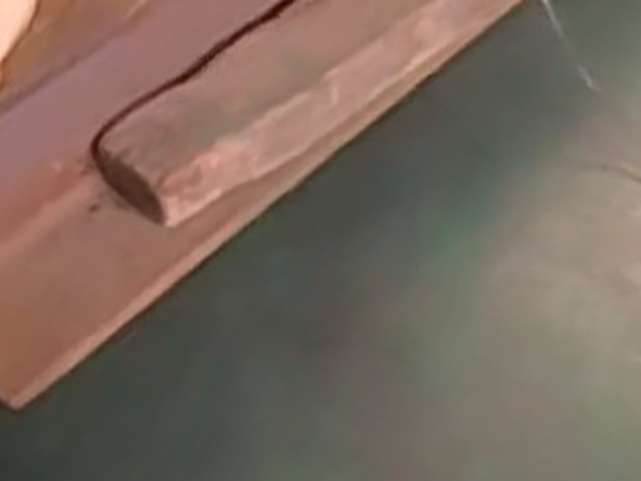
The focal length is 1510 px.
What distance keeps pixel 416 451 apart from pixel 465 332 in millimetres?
91

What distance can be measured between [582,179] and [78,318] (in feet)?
1.110

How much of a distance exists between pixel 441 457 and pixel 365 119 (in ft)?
0.917

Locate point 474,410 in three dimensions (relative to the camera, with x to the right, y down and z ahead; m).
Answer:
(0.087, 0.097, 0.854)

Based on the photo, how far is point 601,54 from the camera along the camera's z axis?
1.013 m

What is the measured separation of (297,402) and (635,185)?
0.259 meters

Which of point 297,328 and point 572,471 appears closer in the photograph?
point 572,471

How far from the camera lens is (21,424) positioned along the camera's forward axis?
2.937ft

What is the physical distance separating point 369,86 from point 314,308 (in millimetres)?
188

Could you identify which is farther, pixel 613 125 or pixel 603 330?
pixel 613 125

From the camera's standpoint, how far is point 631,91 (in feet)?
3.241

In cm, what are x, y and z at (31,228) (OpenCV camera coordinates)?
(-18.1, -0.8, 97.6)

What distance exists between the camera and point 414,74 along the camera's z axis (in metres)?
1.037

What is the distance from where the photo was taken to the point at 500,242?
0.937m

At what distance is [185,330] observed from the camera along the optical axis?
91.1 centimetres

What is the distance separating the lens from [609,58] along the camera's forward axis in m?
1.009

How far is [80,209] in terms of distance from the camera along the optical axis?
39.35 inches

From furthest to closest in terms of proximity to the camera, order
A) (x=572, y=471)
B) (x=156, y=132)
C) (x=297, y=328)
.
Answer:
(x=156, y=132)
(x=297, y=328)
(x=572, y=471)

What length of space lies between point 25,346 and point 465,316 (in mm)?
287

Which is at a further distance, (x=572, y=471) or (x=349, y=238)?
(x=349, y=238)

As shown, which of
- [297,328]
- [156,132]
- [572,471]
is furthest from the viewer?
[156,132]

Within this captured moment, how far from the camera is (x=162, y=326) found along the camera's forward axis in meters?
0.921

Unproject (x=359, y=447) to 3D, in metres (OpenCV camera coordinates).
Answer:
(0.022, 0.115, 0.842)
